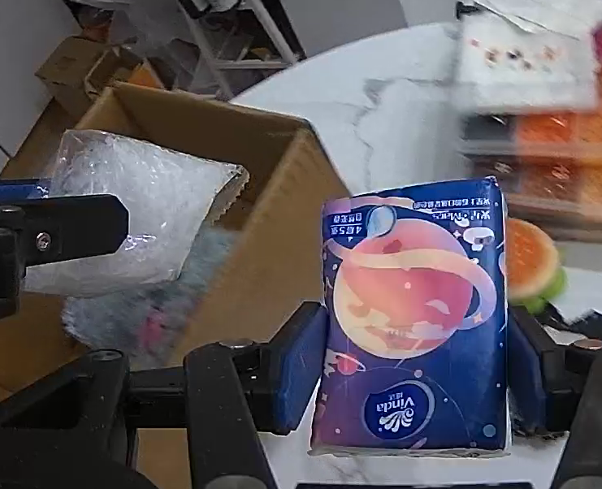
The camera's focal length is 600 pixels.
Of the two, pixel (x=568, y=477) and pixel (x=355, y=177), the one nearest the camera is pixel (x=568, y=477).
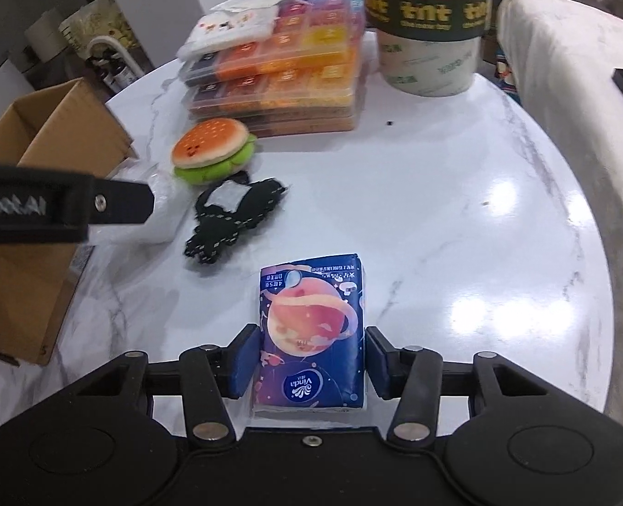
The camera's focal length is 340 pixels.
Of the two, pixel (x=484, y=67) and pixel (x=403, y=296), the one nearest the camera is pixel (x=403, y=296).
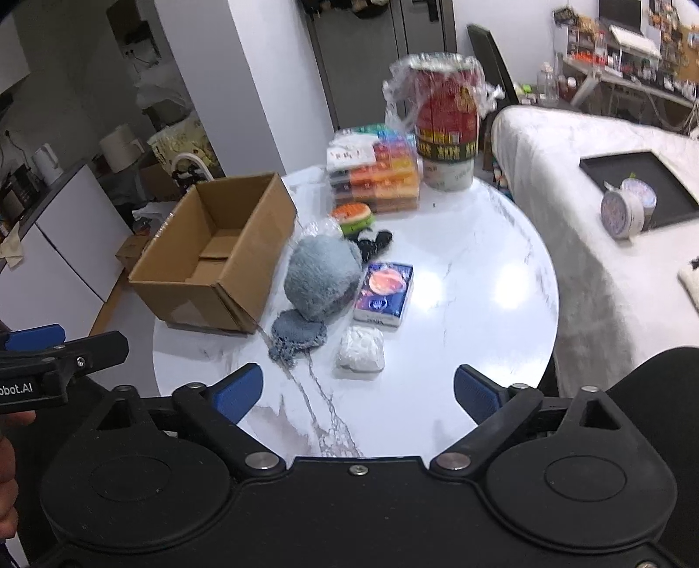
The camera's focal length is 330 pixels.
Of the two, pixel (x=483, y=322) and pixel (x=562, y=95), the one nearest the camera is pixel (x=483, y=322).
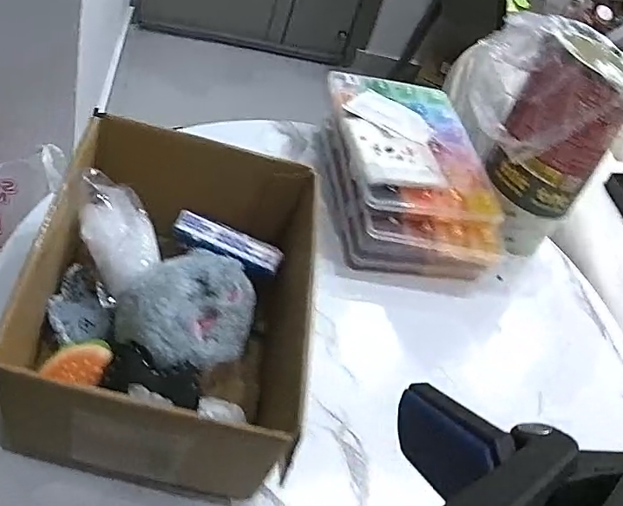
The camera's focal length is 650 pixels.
Of the two, pixel (x=281, y=8) and pixel (x=174, y=505), the one nearest the camera is pixel (x=174, y=505).
